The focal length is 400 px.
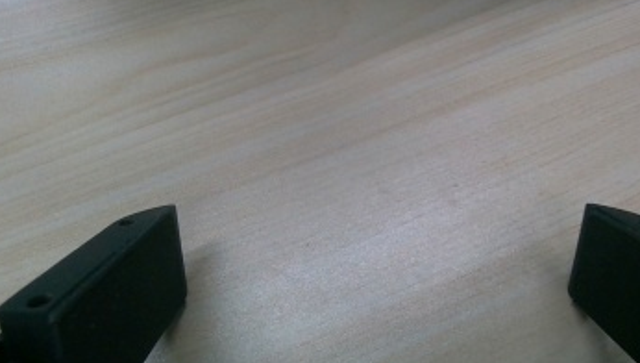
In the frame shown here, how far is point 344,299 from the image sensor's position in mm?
108

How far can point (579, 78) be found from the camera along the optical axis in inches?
5.66

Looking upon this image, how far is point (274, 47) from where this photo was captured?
0.15 meters

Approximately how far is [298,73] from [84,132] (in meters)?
0.08

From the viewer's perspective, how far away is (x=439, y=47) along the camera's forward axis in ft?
0.50

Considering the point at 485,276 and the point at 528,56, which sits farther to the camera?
the point at 528,56

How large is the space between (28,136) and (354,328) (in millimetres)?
123

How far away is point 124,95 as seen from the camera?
0.14 meters

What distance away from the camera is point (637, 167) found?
12.6 centimetres

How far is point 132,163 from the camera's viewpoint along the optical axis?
0.426 ft

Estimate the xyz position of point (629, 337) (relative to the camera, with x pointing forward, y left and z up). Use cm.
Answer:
(7.3, -5.9, -3.0)

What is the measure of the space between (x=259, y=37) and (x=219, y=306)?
101 millimetres

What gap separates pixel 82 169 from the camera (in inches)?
5.09

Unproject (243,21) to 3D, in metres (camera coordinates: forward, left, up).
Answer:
(0.162, 0.030, 0.064)

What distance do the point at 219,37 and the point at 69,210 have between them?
0.267 ft

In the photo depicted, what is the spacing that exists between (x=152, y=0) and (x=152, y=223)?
0.12 metres

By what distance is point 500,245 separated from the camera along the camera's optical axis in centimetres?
11.4

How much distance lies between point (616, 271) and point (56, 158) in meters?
0.16

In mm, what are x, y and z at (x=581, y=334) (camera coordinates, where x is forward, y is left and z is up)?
(99, -68, -39)

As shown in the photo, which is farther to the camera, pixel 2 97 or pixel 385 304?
pixel 2 97
